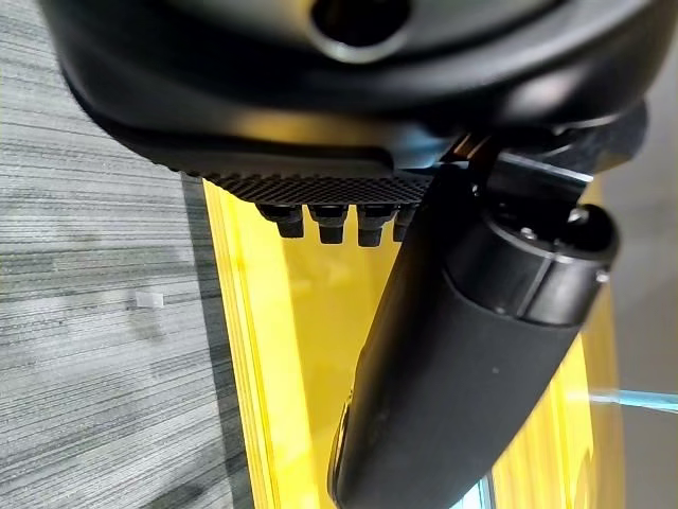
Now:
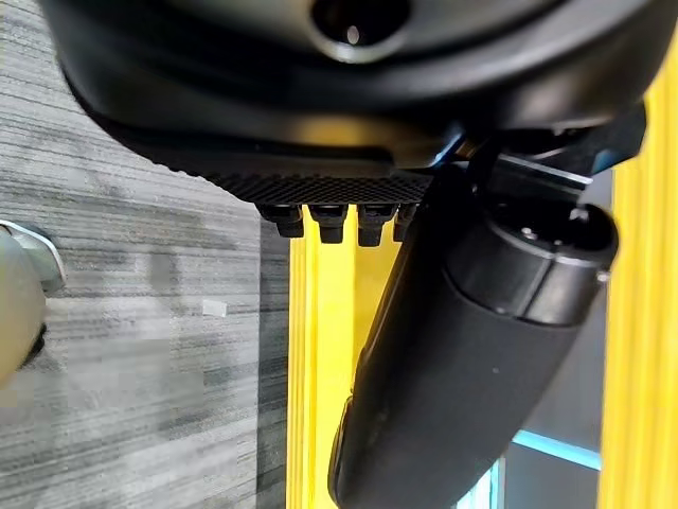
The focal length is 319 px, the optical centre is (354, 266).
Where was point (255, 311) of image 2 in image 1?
[196, 298]
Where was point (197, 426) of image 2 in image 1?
[150, 420]
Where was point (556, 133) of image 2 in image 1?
on the gripper
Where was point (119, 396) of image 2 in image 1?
[58, 398]
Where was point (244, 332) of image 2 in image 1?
[187, 321]
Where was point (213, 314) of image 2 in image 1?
[149, 306]
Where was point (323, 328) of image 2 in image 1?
[255, 297]
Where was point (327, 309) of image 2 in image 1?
[257, 278]
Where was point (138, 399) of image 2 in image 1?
[79, 399]
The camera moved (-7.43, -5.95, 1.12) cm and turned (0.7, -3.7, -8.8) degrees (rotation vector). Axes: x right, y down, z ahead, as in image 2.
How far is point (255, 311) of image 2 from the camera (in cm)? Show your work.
In image 1: (196, 298)
Lens distortion: small
Corrected for the turn = (196, 298) rotated by (-0.7, 3.7, 8.8) degrees = (218, 279)
Shift in x = 218 - 255 = -37 px
Pixels from centre = 218 - 354 = -136 px
Depth = (focal length * move right - pixels from centre * move ahead) / shift = (319 * (-7.43) - (-136) * 1.12) / (-37) = (-2370.17 - (-152.32)) / (-37) = -2217.85 / (-37) = 59.9 cm
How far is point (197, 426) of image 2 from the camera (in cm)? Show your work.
In image 1: (150, 420)
Lens distortion: small
Corrected for the turn = (150, 420) rotated by (-0.7, 3.7, 8.8) degrees = (157, 388)
Shift in x = 157 - 197 = -40 px
Pixels from centre = 157 - 354 = -197 px
Depth = (focal length * move right - pixels from centre * move ahead) / shift = (319 * (-7.43) - (-197) * 1.12) / (-40) = (-2370.17 - (-220.64)) / (-40) = -2149.53 / (-40) = 53.7 cm
